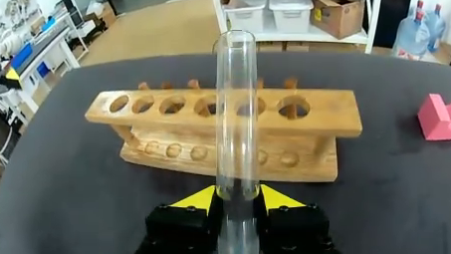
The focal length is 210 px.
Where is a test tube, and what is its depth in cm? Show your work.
Pixel: (236, 101)
Edge pixels: (216, 191), (258, 191)
Span in pixels = 258 - 216 = 42 px
Physical span ≈ 2.0 cm
Depth = focal length · physical span / span in pixels = 210 · 2.0 / 42 = 10.0 cm
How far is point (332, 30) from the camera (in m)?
1.350
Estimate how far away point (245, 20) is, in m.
1.437
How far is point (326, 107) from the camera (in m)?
0.131
